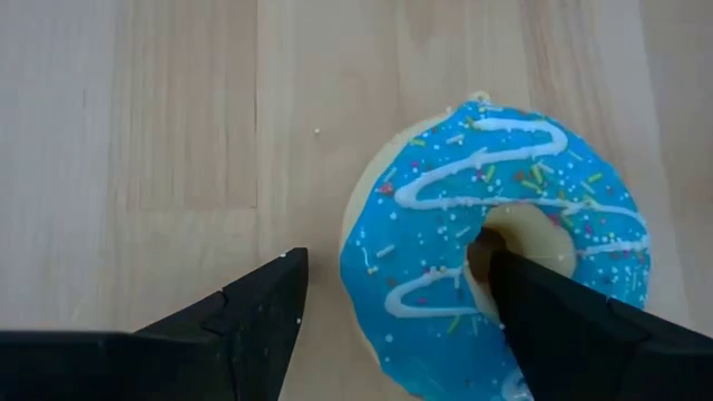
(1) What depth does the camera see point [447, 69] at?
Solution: 0.126 m
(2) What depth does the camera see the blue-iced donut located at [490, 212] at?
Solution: 0.091 m
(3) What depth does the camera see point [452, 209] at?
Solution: 0.088 m
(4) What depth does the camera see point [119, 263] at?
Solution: 0.106 m
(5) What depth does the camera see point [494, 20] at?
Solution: 0.130 m
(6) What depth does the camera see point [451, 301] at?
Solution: 0.089 m
